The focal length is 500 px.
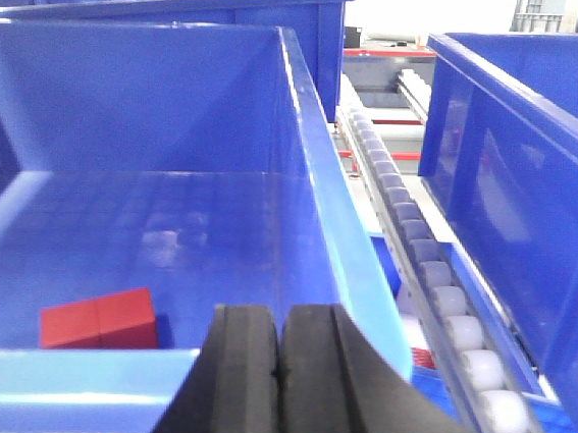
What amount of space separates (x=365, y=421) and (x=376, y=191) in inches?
22.80

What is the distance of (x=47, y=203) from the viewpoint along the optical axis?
1.705ft

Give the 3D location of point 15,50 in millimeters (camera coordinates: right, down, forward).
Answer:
(-280, -171, 510)

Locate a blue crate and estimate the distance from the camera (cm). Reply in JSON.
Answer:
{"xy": [308, 178], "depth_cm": 24.1}

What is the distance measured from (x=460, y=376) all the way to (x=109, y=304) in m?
0.27

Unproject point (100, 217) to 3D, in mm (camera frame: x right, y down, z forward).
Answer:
(-189, 1, 502)

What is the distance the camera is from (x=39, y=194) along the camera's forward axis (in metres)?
0.54

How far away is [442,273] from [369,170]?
0.23 metres

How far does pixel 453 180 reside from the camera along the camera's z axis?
19.99 inches

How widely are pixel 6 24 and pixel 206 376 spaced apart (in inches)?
21.20

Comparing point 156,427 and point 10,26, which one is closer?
point 156,427

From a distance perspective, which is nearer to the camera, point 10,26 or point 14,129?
point 10,26

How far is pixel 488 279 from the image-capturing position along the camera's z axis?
0.44 meters

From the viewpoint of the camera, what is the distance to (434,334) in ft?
1.46

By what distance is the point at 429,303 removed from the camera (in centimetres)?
46.3

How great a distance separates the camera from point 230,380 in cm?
8.5

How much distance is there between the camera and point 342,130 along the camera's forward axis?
2.795 feet

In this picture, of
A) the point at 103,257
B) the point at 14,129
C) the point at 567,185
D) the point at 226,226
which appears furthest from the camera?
the point at 14,129
